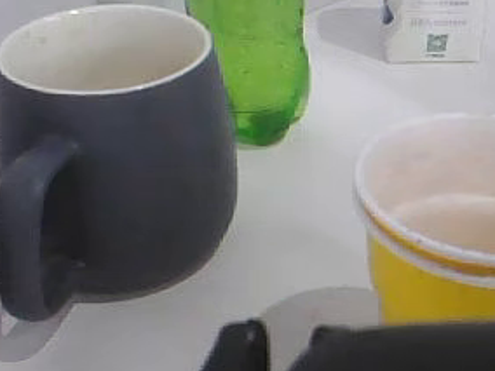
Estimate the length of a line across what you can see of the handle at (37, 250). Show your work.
True span ≈ 5.6 cm
Opposite edges: (35, 147), (40, 319)
Apparent span = √((40 - 35)² + (319 - 147)²) = 172 px
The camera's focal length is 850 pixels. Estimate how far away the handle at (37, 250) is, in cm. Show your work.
Depth = focal length · true span / apparent span = 850 · 5.6 / 172 = 27.7 cm
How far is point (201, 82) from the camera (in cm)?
31.0
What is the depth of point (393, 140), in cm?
26.1
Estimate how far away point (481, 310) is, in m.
0.216
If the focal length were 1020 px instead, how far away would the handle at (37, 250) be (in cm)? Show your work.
Depth = focal length · true span / apparent span = 1020 · 5.6 / 172 = 33.2 cm
